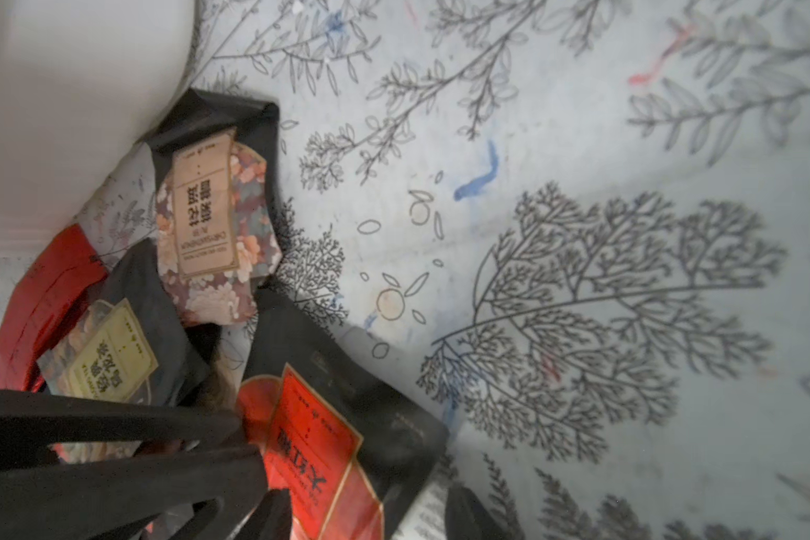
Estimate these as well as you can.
Project the fingertip-to-red-labelled sachet seen at (322, 455) vector onto the approach axis: how long is it, in cm? Tell me briefly. -> Looks like 2.0 centimeters.
Tell me the sideways offset of the red-labelled sachet seen at (322, 455) relative to the end effector. (in cm) Tell me briefly. -> About 1.6 centimeters to the left.
